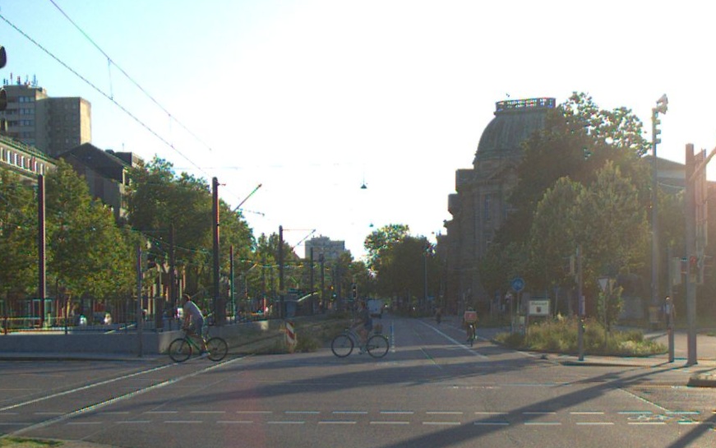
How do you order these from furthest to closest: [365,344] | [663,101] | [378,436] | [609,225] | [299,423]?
[663,101]
[609,225]
[365,344]
[299,423]
[378,436]

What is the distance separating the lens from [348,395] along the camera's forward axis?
23.5 metres

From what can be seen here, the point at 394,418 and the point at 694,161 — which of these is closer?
the point at 394,418

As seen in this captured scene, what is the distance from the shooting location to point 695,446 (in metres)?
14.7

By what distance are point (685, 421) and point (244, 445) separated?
6.40 metres

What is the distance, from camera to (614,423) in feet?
57.9

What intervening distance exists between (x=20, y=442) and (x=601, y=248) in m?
41.1

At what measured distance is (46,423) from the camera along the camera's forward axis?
18573 millimetres

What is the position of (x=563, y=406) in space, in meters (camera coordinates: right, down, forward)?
(3.26, 2.76, 20.82)

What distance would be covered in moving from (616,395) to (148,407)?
26.5ft

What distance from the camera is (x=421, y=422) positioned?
1792 centimetres

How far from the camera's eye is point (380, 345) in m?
42.7

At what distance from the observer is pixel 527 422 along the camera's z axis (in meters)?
17.9

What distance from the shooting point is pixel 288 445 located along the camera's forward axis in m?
15.0

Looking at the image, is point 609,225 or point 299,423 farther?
point 609,225

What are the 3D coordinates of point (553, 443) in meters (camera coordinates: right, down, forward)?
(2.27, 2.42, 15.18)

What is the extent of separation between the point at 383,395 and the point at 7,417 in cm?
663

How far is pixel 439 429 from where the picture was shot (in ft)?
55.8

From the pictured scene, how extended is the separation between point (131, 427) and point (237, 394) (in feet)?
21.1

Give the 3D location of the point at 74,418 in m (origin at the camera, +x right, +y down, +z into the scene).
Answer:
(-4.09, 2.69, 19.32)

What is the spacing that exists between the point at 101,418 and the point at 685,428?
326 inches

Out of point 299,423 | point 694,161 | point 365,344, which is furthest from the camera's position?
point 365,344

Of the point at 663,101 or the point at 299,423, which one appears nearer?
the point at 299,423
